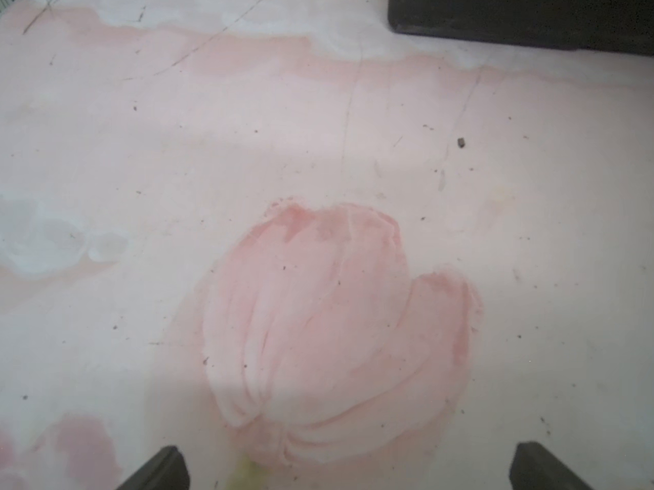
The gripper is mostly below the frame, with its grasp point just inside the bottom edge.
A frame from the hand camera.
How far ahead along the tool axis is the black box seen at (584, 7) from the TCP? 7 in
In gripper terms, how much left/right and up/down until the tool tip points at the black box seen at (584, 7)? right by 6 in / up by 5 in
